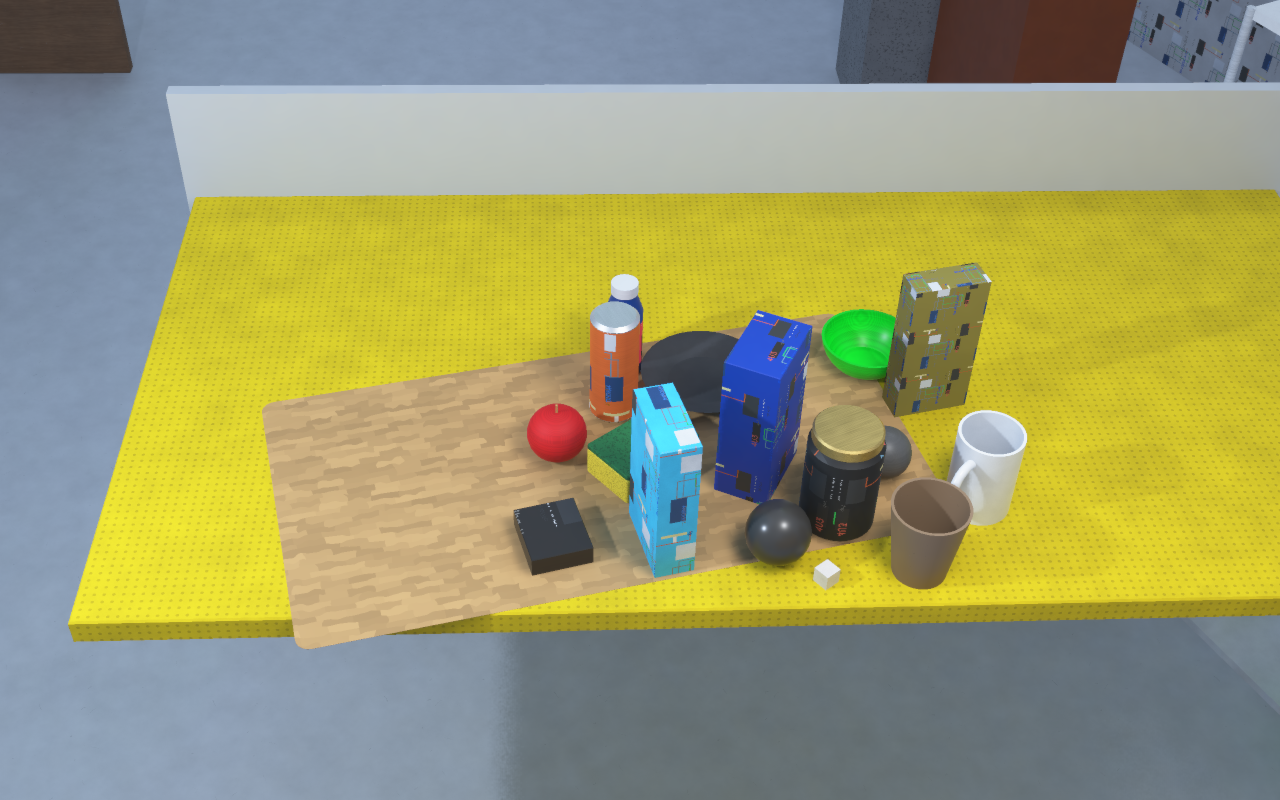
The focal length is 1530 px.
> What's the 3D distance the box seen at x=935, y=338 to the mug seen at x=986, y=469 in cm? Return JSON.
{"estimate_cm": 18}
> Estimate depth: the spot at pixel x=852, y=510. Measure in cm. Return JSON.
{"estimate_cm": 153}
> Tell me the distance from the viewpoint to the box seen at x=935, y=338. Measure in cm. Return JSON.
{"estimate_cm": 164}
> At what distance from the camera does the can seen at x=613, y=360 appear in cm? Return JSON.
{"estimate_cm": 162}
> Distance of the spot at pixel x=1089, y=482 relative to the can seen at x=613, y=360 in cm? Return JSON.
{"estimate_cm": 52}
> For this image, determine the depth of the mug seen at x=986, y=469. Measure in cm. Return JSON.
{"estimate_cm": 153}
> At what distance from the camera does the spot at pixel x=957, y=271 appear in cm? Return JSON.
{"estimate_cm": 162}
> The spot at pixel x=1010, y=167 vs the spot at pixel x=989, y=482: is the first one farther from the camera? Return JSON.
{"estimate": true}
